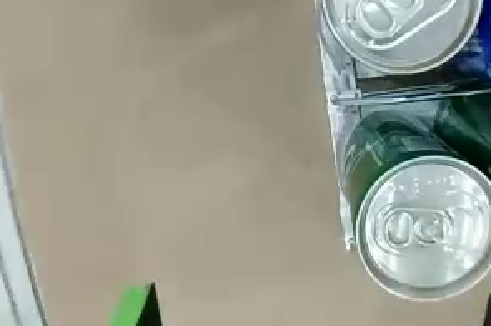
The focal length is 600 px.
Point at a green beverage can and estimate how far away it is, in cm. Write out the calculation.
Pixel: (430, 215)
Endpoints: (366, 267), (456, 156)
Apparent size = sqrt((456 - 366)^2 + (267 - 156)^2) = 143 px
Real size: about 4.9 cm
Depth = focal length * real size / apparent size = 600 * 4.9 / 143 = 20.6 cm
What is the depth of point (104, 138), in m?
0.34
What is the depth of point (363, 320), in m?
0.35
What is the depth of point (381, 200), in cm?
19.8
